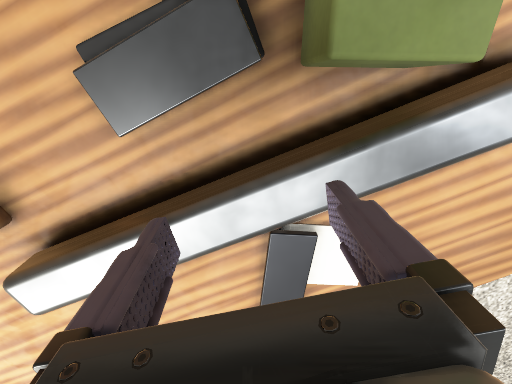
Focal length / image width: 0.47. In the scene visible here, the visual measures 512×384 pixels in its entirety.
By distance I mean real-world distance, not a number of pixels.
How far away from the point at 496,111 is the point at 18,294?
409 mm

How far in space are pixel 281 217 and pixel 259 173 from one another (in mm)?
40

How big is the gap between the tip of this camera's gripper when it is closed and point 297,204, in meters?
0.06

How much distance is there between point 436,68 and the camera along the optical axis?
8.24 inches

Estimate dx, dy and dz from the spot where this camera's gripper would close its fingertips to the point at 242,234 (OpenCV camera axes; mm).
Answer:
(-7, 18, 55)

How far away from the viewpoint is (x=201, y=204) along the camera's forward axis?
19.9cm

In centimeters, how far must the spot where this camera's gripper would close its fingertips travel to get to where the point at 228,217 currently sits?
5.1

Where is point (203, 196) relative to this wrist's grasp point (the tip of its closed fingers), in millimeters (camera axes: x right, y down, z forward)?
(-39, -13, 54)

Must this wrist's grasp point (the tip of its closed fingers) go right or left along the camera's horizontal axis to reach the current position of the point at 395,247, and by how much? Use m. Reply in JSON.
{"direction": "right", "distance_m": 0.051}

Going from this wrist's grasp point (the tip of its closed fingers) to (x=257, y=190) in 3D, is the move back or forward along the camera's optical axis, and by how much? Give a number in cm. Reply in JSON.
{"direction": "forward", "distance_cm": 4.0}

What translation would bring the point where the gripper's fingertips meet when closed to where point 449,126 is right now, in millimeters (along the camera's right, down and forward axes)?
(142, -63, 26)

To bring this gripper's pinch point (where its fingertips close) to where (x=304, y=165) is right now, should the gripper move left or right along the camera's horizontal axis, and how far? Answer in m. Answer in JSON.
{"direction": "right", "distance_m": 0.041}

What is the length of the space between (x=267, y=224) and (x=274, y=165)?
0.159 feet

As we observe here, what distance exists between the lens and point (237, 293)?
0.30 m

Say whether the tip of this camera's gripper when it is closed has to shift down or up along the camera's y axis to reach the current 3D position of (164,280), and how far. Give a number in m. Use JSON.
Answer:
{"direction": "down", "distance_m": 0.029}

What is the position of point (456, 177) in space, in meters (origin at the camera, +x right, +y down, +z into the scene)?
(0.200, -0.014, 0.251)

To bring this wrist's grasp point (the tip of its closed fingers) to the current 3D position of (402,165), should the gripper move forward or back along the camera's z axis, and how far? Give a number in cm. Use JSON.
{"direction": "forward", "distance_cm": 3.7}

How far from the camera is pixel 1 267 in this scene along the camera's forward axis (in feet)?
0.89

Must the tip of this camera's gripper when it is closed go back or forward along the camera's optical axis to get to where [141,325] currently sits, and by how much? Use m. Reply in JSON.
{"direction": "back", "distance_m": 0.051}

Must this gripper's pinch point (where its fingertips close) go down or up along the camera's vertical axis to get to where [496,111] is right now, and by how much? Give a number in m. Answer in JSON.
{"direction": "up", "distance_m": 0.073}
